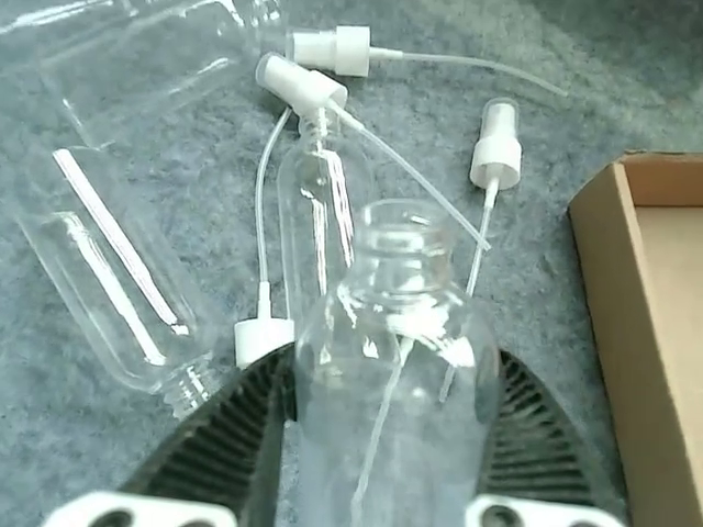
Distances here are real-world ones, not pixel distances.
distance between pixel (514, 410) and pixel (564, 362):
0.14 m.
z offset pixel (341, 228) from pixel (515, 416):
0.13 m.
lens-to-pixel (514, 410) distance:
0.10 m.
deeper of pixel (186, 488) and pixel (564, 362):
Pixel (564, 362).
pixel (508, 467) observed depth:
0.09 m.
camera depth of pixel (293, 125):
0.25 m.
